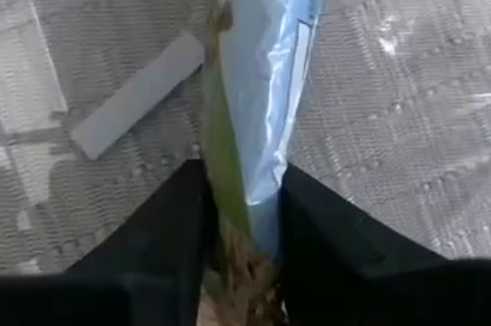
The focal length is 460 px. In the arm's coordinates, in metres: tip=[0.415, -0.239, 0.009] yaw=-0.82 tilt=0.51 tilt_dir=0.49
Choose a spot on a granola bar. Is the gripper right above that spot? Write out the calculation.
Granola bar: pixel (268, 55)
Where the gripper would land: (231, 176)
Error right in the picture ≈ -0.001 m
Error up in the picture ≈ 0.023 m
Picture right, in the arm's axes = (cos(yaw), sin(yaw)) = (cos(-0.82), sin(-0.82)) = (0.682, -0.731)
Picture up, in the arm's axes = (-sin(yaw), cos(yaw)) = (0.731, 0.682)
Move = error right · picture right + error up · picture up = -0.001 · (0.682, -0.731) + 0.023 · (0.731, 0.682) = (0.016, 0.016) m
New position = tip + move = (0.415, -0.239) + (0.016, 0.016) = (0.431, -0.223) m
Length of the move = √(0.016² + 0.016²) = 0.023 m
Lined up (within 0.02 m)? 0.023 ≥ 0.02, so no
